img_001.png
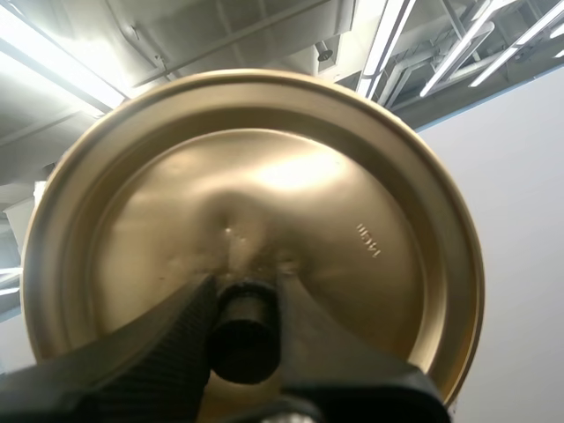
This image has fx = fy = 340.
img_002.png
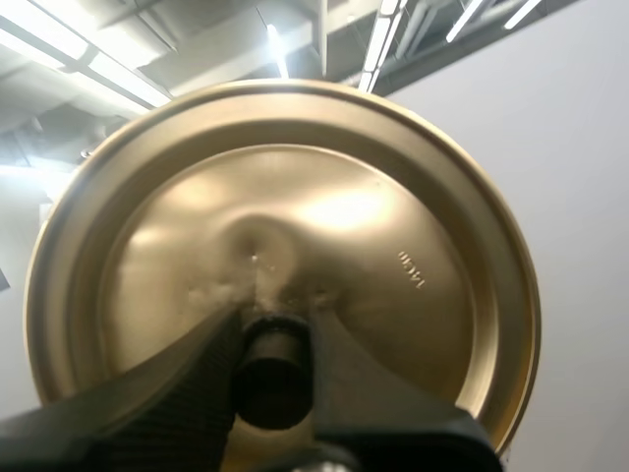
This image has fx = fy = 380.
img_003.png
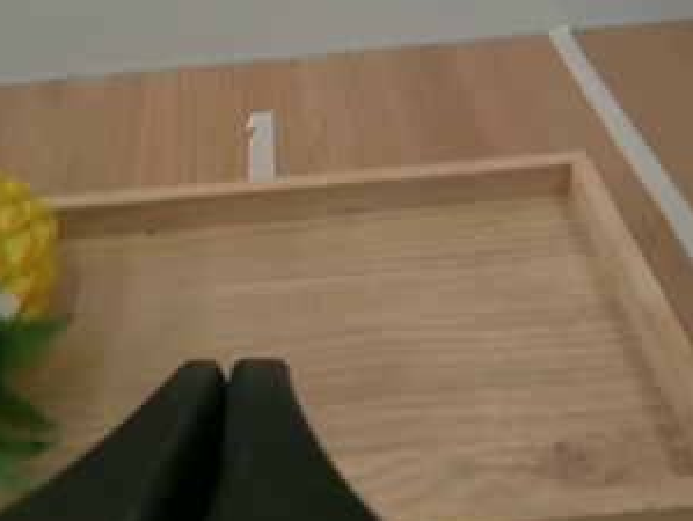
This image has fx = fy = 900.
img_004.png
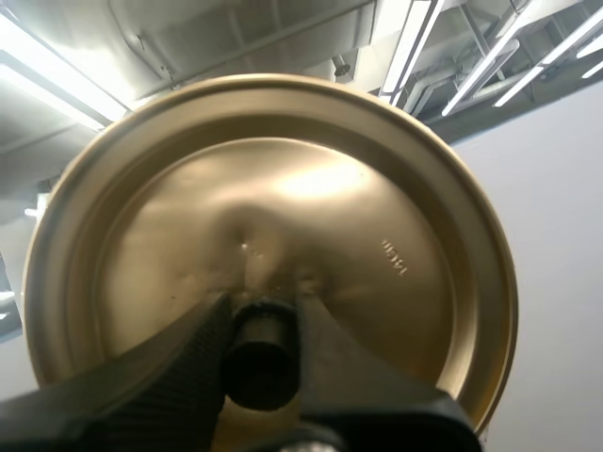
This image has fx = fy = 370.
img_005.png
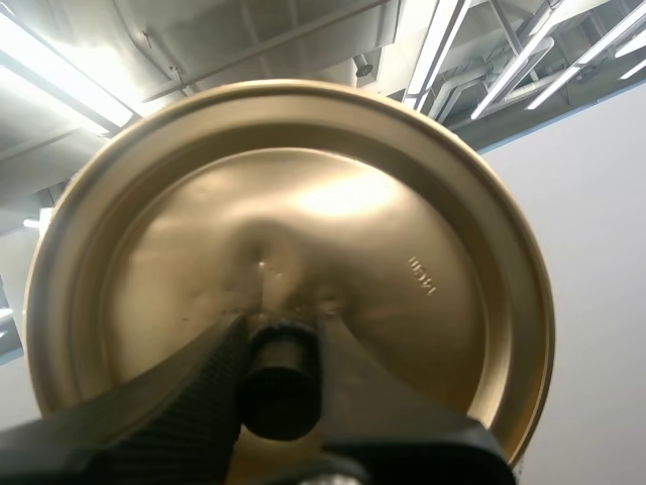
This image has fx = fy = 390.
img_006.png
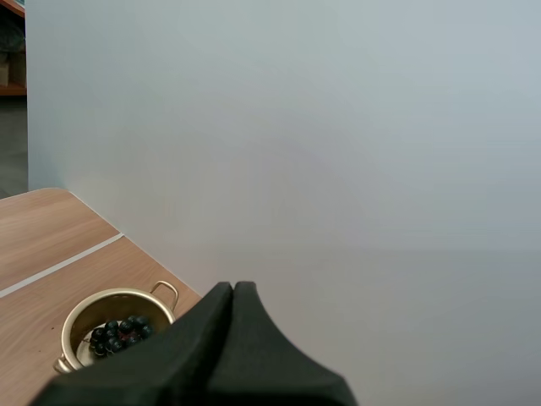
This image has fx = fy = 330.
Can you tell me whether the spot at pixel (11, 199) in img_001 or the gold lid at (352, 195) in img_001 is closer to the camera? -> gold lid at (352, 195) in img_001
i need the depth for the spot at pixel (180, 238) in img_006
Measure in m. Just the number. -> 0.67
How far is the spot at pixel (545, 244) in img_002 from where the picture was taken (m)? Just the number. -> 0.48
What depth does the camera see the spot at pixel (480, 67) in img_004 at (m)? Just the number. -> 3.89
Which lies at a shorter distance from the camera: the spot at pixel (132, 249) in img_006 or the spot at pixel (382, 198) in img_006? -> spot at pixel (382, 198) in img_006
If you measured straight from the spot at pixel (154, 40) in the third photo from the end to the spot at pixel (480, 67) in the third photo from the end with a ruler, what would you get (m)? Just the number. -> 3.44
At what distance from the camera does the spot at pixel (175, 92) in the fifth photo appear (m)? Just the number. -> 2.13
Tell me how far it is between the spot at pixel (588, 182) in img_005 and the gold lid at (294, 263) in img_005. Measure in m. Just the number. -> 0.50
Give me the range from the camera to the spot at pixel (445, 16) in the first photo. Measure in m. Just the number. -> 4.02
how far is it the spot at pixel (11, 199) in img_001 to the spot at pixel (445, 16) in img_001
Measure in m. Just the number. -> 5.02
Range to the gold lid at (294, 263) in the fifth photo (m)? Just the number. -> 0.16
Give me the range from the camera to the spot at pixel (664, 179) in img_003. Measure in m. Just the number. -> 0.37
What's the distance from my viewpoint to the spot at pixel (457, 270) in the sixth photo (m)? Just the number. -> 0.45
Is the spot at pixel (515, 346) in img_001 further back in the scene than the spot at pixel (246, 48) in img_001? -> No.
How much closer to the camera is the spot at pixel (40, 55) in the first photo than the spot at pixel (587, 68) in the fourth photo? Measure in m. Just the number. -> 3.36
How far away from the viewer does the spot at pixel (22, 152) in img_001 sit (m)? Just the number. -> 2.31
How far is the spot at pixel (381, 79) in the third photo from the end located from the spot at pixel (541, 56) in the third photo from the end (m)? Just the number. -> 2.12
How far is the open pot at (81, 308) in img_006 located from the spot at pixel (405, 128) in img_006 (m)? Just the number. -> 0.54
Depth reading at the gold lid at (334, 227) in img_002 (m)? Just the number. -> 0.13
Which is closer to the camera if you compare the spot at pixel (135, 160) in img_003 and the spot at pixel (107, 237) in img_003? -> spot at pixel (107, 237) in img_003
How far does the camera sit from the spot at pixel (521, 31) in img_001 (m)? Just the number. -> 4.29
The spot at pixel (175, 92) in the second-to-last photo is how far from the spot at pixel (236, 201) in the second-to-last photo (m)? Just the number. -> 2.27
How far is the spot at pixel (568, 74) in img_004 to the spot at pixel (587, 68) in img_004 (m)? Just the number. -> 0.23
